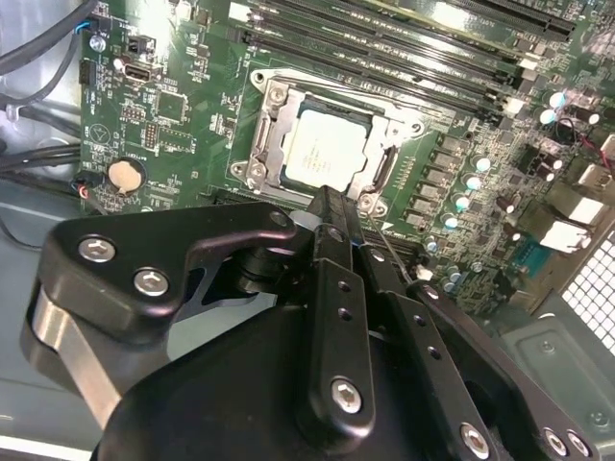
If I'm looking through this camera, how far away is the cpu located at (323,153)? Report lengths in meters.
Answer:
0.225 m.
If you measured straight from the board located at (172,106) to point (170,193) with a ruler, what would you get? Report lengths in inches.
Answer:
Somewhere around 2.2 in.
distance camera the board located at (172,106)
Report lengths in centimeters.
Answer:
Its depth is about 22.2 cm.
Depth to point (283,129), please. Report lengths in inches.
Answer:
Around 8.6 in.
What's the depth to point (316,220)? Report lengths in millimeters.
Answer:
Close to 137 mm.
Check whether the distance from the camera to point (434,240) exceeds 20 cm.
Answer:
yep
